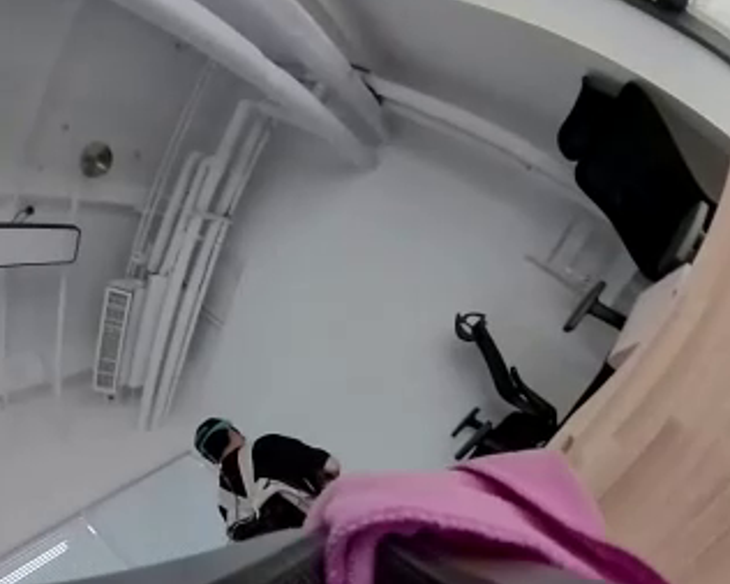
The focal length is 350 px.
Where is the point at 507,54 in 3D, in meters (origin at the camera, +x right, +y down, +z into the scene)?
(0.534, -0.924, 1.203)

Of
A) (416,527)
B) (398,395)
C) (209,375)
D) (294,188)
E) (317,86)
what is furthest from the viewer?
(209,375)

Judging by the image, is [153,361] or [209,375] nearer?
[153,361]

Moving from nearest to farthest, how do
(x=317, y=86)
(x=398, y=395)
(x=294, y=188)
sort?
(x=317, y=86), (x=398, y=395), (x=294, y=188)

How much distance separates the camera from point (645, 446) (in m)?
0.282

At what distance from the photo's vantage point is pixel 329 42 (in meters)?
1.322

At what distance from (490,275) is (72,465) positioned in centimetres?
322.9

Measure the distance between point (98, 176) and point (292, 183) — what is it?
4.169 ft

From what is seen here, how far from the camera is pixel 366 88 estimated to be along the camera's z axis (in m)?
1.721

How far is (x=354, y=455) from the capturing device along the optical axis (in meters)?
2.315

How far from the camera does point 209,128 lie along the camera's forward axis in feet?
7.678

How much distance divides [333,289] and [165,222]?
1.276m

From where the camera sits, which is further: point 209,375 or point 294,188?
point 209,375

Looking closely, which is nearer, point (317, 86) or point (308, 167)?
point (317, 86)

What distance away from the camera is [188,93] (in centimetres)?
221.9

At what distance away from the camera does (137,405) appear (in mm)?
2735

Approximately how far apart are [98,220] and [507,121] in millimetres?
2586

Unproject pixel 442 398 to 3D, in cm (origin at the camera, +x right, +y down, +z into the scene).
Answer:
(49.8, 66.5, 211.4)

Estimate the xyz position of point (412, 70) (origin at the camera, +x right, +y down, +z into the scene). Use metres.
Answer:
(0.248, -1.175, 1.743)

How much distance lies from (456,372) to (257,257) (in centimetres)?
167.4

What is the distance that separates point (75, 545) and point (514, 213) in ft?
11.271

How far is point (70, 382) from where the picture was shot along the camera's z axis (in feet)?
8.267

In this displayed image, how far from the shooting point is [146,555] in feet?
5.406
